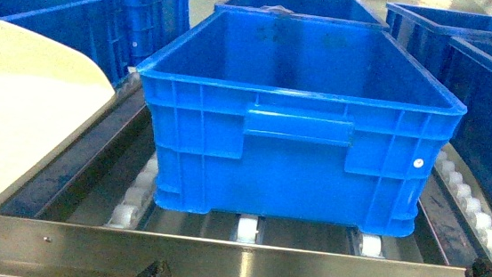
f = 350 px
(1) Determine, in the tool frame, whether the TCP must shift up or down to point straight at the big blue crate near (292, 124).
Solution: down
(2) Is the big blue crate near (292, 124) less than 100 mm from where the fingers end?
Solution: no
